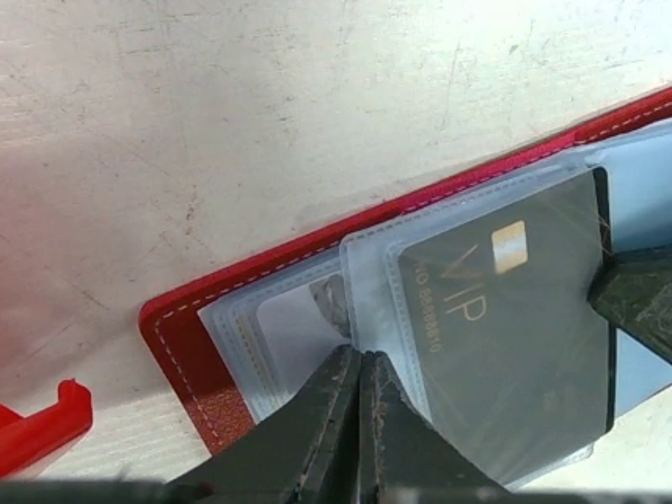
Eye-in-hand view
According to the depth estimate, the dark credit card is 166 mm from the camera.
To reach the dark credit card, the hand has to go right.
